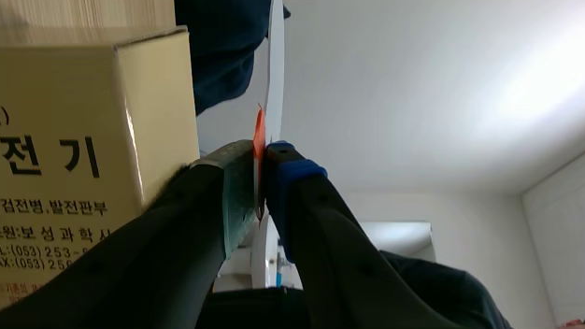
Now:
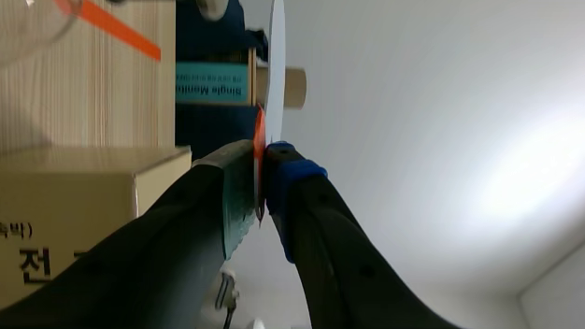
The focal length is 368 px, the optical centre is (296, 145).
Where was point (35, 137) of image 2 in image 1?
[7, 16]
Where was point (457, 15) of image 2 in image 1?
out of view
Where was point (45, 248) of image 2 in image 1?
[27, 136]
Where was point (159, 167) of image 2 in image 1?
[149, 44]
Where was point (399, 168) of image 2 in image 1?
[414, 69]
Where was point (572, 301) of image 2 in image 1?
[572, 200]
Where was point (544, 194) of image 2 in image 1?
[564, 97]
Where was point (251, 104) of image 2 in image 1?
out of view
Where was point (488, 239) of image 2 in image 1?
[498, 142]
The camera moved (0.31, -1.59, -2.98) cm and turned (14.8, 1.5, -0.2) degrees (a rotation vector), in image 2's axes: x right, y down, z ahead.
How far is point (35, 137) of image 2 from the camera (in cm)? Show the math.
In image 1: (7, 16)
Lens distortion: too large to triangulate
Depth ≈ 26.4 cm
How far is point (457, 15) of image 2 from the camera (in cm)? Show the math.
In image 1: out of view, so can't triangulate
Depth ≈ 103.9 cm
